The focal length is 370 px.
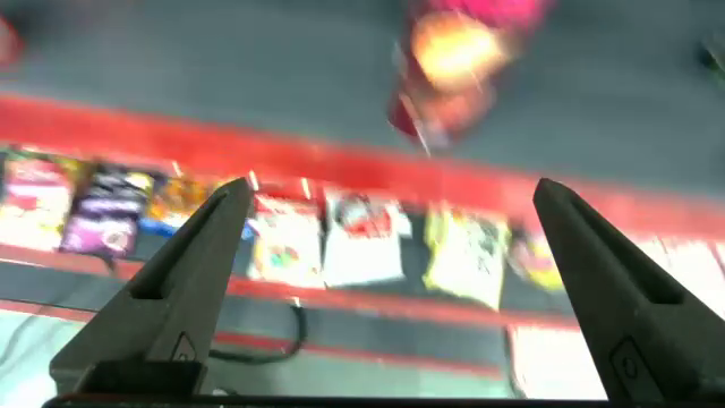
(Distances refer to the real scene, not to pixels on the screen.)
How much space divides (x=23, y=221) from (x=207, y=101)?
22.88 inches

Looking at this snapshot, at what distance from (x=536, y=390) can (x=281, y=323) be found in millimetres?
697

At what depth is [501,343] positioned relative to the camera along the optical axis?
1.027 m

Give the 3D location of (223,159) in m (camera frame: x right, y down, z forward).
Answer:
(-0.105, -0.035, 0.282)

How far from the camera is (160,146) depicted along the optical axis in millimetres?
278

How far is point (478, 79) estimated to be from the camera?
221 millimetres

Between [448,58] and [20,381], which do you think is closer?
[448,58]

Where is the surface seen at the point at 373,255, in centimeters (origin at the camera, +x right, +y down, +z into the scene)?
(1.8, 8.8, 64.9)

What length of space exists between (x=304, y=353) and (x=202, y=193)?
1.910ft

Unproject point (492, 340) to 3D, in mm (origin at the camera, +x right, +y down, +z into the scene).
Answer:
(356, 373, 1029)

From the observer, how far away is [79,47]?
0.963 ft

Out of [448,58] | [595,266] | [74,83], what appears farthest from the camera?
[74,83]

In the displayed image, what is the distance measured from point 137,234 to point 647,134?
27.96 inches

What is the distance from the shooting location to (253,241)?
25.66 inches

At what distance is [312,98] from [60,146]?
0.194m

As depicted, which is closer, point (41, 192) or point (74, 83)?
point (74, 83)

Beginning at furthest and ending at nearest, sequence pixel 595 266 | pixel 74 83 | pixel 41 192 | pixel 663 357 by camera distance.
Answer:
pixel 41 192
pixel 74 83
pixel 595 266
pixel 663 357

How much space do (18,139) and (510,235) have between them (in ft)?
2.262

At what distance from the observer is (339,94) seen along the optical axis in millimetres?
296

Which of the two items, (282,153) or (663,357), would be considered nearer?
(663,357)

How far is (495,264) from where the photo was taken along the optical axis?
673 mm

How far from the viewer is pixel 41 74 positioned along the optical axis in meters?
0.276

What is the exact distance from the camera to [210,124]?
0.885 feet
